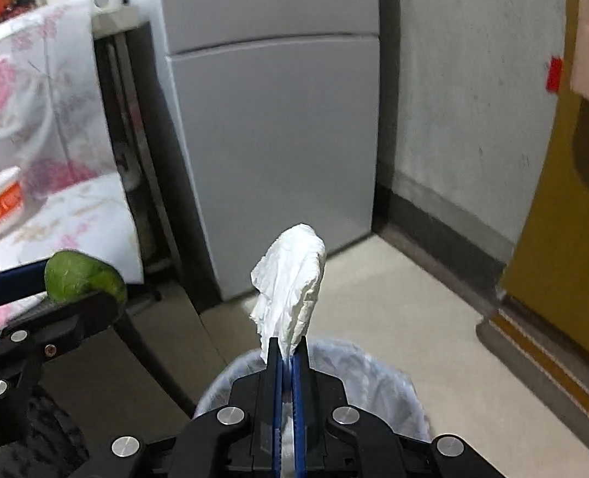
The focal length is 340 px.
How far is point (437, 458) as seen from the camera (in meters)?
0.058

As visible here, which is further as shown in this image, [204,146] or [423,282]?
[423,282]

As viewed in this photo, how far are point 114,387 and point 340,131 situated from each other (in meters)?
0.811

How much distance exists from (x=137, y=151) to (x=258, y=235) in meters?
0.348

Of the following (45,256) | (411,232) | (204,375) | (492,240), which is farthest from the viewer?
(411,232)

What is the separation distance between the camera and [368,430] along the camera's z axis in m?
0.070

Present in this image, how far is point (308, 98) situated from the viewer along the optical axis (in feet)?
2.223

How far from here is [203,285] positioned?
35.15 inches

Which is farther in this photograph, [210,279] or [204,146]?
[210,279]

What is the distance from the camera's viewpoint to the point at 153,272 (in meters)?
0.879

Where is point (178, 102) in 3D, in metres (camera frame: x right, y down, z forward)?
(-0.200, -0.244, 0.534)

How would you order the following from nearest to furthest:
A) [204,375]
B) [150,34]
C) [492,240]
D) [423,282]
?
[150,34]
[204,375]
[492,240]
[423,282]

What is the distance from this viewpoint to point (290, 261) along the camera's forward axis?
0.136m

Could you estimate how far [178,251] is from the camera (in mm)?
888

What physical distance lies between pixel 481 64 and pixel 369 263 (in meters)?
0.623

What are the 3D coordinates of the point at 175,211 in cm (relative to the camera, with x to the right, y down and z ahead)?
(-29.6, -7.2, 80.3)

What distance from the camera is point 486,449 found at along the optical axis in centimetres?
49.5

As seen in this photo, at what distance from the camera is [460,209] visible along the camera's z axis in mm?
818

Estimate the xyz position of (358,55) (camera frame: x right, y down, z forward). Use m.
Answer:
(0.148, -0.426, 0.687)

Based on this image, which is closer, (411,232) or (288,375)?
(288,375)

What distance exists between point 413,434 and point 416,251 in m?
0.723

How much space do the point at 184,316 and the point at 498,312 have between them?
834 mm

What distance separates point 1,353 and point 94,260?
65mm
